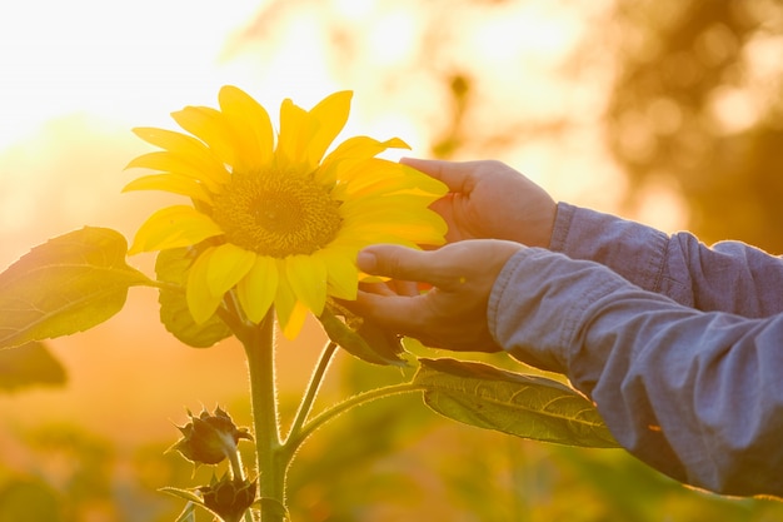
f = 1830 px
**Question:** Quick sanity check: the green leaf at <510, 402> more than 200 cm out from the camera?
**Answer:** no

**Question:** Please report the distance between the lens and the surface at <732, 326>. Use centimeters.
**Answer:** 123.8 cm

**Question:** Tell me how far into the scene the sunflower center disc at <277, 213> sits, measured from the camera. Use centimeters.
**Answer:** 133.2 cm

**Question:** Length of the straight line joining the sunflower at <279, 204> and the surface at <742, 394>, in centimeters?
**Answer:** 36.6 cm

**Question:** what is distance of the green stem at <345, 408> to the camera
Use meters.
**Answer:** 1.311 m

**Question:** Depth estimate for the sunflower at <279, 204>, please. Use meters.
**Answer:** 1.343 m

